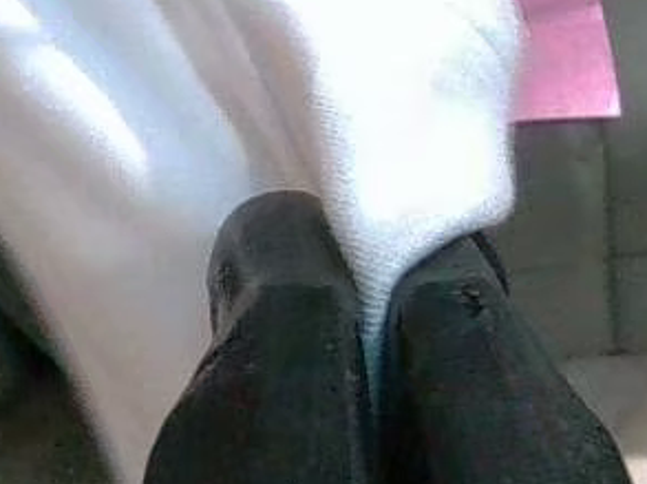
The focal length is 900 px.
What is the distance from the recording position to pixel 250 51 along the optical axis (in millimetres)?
102

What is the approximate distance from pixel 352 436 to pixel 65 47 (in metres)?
0.084

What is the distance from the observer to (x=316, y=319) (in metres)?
0.067

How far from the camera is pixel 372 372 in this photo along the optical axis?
7.2cm

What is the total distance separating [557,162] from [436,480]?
0.717m

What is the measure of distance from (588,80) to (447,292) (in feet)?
2.353

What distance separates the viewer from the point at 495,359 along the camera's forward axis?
0.066 m

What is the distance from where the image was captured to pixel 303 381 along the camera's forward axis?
62 millimetres

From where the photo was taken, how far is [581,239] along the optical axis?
792mm

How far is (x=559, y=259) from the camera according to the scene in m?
0.808

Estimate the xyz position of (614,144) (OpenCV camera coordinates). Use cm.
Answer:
(23.8, -8.0, 73.5)

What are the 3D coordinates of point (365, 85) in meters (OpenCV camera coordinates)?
(0.004, -0.016, 0.088)

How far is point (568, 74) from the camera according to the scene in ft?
2.481

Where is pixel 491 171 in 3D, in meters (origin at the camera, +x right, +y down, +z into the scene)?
(0.016, -0.007, 0.087)

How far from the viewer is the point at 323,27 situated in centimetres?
9.2
